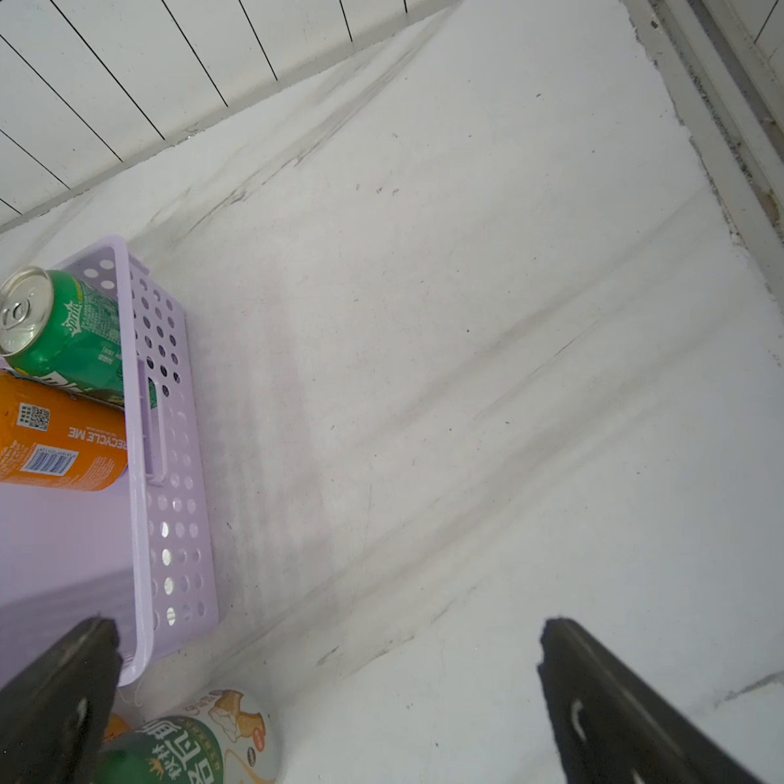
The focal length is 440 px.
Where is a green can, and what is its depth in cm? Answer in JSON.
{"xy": [51, 328], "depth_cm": 25.7}
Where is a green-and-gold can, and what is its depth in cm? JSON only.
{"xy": [212, 741], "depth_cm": 21.9}
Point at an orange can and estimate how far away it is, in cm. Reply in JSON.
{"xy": [8, 428], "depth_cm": 25.8}
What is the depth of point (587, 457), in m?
0.241
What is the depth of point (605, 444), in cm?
24.0
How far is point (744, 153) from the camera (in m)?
0.268
